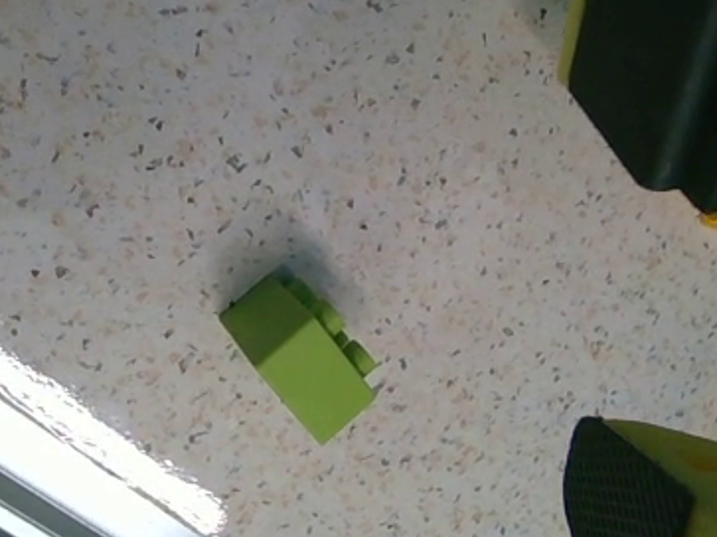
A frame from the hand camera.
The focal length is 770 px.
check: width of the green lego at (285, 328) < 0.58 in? no
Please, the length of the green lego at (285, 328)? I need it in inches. 1.7 in
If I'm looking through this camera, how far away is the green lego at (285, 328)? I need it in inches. 7.5 in
